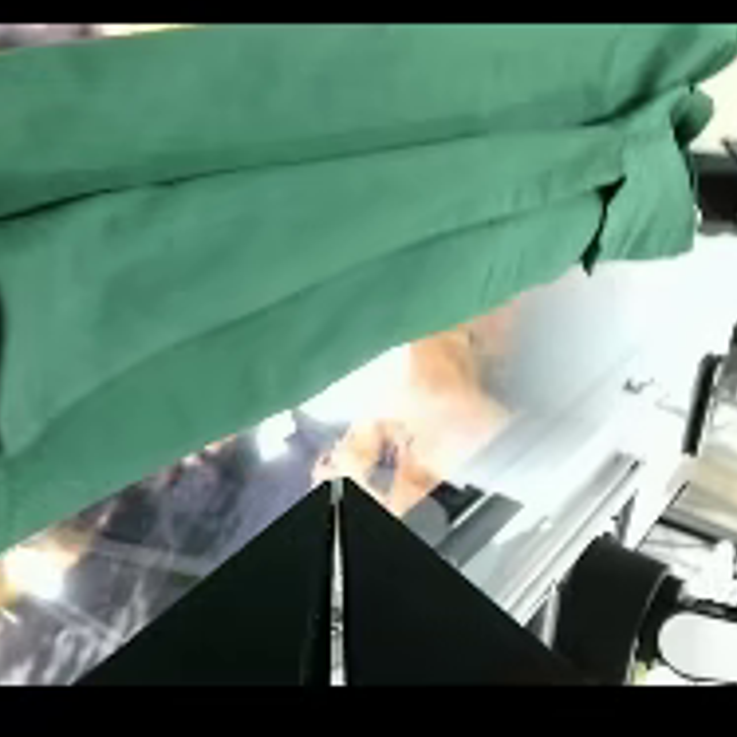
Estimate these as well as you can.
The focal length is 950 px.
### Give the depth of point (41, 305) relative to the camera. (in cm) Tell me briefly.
Relative to the camera, point (41, 305) sits at a depth of 25.6 centimeters.

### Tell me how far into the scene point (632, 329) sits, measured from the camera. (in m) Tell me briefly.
The camera is separated from point (632, 329) by 0.846 meters.

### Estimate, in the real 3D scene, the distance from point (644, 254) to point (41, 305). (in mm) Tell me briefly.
Point (644, 254) and point (41, 305) are 560 millimeters apart.

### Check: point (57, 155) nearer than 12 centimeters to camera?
no

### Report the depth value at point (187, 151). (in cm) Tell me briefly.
Seen from the camera, point (187, 151) lies at a depth of 30.6 centimeters.

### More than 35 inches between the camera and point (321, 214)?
no

